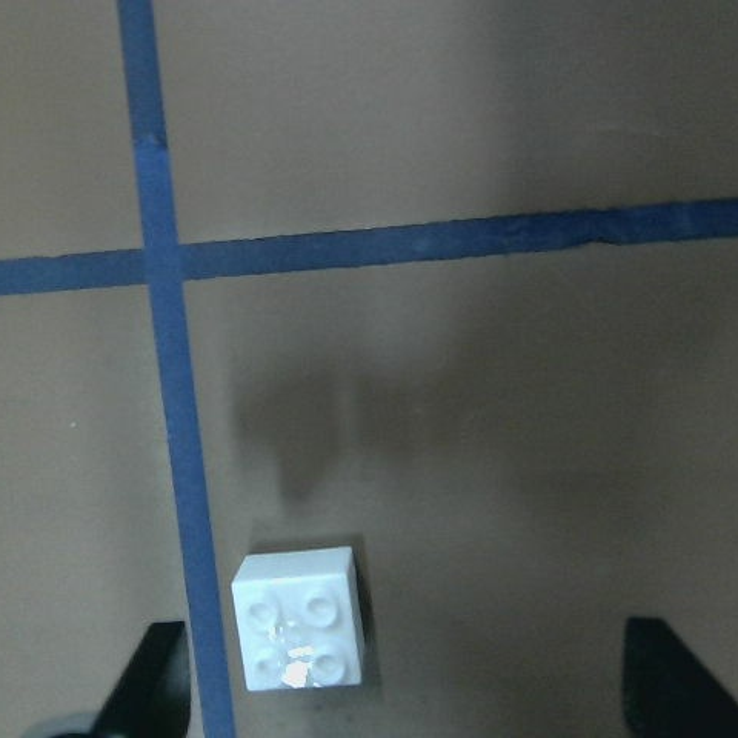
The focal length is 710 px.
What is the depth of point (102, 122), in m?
0.197
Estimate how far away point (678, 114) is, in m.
0.182
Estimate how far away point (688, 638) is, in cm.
20.2
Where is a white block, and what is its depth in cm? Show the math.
Location: (297, 611)
Opposite edges: (292, 553), (303, 687)
Size in pixels = sqrt((303 - 292)**2 + (687 - 553)**2) = 134 px
Real size ~ 3.6 cm
Distance from the camera = focal length * real size / size in pixels = 710 * 3.6 / 134 = 19.1 cm
